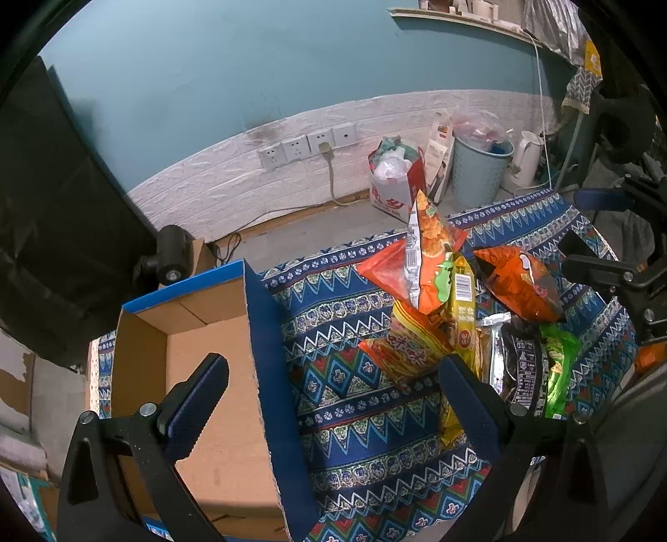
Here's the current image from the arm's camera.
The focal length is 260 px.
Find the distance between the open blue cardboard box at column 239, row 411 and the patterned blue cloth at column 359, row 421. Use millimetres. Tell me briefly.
Looks like 158mm.
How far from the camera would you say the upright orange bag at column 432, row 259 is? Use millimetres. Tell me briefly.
274mm or so.
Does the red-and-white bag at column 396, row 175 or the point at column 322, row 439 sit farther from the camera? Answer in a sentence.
The more distant is the red-and-white bag at column 396, row 175.
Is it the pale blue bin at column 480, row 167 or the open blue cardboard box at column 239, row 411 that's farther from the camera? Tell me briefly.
Probably the pale blue bin.
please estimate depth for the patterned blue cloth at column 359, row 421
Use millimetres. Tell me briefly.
Estimated at 251mm.
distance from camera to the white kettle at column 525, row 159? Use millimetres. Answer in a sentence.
It's 790mm away.
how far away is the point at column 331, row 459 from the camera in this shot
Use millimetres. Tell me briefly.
Roughly 238mm.
